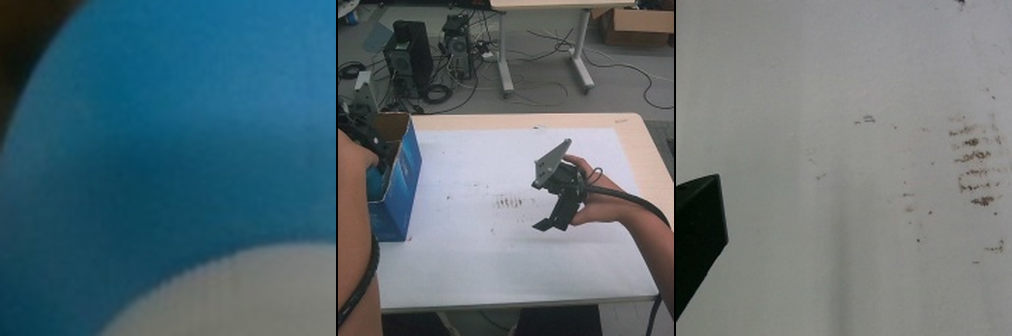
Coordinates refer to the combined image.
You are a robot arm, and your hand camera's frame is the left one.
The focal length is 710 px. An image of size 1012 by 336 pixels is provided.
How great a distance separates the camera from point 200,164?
77 millimetres

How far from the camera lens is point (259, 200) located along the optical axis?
76mm

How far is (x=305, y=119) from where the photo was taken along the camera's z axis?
0.253ft

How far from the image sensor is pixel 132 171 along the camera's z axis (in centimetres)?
7.9

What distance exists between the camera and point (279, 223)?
75 mm

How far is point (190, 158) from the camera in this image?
0.254ft

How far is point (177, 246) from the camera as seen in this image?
0.077 meters

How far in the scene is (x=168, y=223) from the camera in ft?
0.253

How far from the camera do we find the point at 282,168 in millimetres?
76
